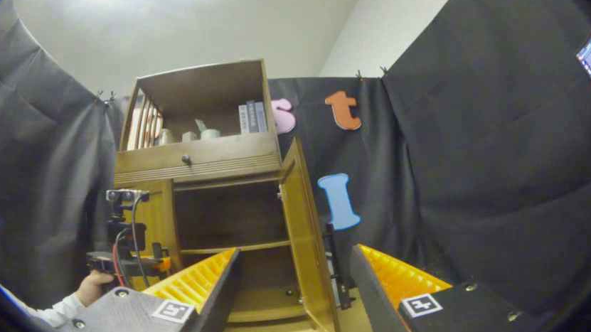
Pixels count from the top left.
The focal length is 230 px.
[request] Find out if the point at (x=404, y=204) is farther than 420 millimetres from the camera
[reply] yes
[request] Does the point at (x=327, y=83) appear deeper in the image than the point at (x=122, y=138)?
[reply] yes
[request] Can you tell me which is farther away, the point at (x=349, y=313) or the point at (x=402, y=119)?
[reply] point at (x=402, y=119)
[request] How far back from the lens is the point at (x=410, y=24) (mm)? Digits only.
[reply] 1077
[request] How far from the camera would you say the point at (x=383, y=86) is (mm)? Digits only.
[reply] 1336
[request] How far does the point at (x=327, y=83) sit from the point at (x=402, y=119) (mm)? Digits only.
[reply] 523
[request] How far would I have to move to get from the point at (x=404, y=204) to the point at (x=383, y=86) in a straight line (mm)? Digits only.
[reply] 871
